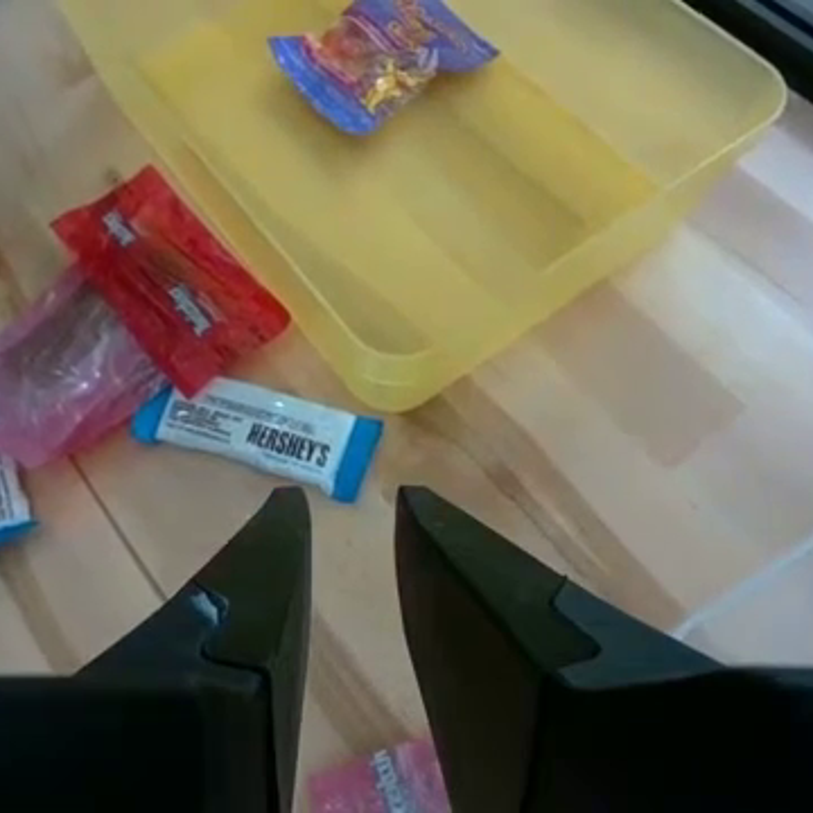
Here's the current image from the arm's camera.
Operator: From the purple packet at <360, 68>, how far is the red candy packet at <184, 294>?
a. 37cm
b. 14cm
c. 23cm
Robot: b
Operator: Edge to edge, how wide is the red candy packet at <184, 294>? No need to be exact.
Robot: 5cm
